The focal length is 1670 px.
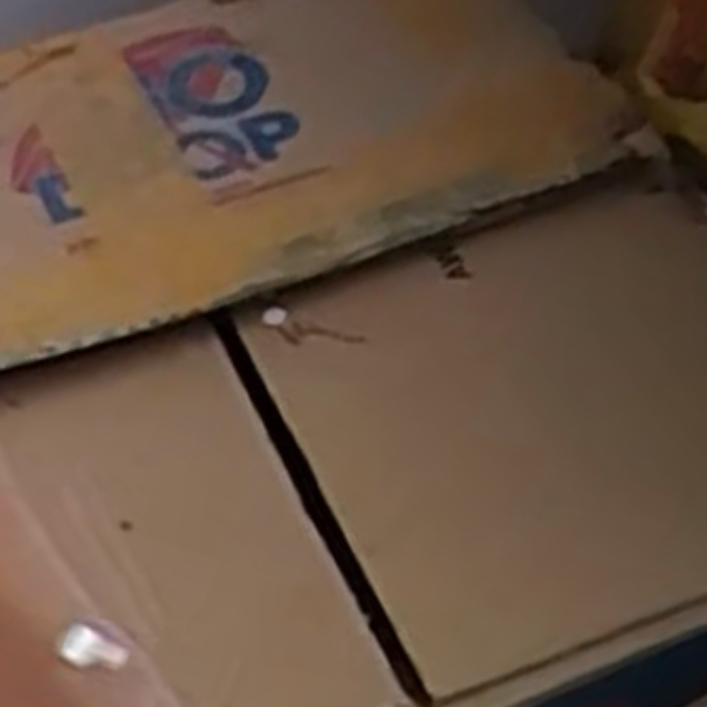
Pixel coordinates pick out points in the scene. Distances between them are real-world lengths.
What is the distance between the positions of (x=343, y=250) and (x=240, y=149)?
0.277 feet

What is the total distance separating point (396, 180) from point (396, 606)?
0.623ft

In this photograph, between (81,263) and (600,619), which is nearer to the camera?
(600,619)

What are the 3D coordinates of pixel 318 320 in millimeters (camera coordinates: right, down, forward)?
(-13, -12, 649)

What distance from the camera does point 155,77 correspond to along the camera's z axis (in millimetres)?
746

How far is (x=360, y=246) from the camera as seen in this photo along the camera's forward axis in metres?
0.653

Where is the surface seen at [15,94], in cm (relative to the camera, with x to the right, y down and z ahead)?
(-14.3, -11.0, 72.9)

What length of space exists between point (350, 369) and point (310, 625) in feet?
0.409

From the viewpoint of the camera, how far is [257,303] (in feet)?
2.130

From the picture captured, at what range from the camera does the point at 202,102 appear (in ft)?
2.403

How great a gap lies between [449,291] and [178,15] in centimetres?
20.2

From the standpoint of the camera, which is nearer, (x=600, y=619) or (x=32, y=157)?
(x=600, y=619)

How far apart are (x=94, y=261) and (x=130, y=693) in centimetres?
41.8

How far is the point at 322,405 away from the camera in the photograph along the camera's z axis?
2.083 ft

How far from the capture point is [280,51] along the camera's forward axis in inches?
29.23

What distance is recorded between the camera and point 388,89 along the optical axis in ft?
2.364

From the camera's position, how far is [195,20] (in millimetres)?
766

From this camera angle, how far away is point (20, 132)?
0.717 meters

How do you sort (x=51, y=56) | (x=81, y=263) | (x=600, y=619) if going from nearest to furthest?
(x=600, y=619), (x=81, y=263), (x=51, y=56)

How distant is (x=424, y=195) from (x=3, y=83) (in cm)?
19.7

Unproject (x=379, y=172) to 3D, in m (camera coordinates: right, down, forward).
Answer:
(0.011, -0.074, 0.691)

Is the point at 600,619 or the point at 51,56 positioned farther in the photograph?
the point at 51,56

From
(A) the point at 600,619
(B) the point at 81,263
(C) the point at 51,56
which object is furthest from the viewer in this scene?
(C) the point at 51,56
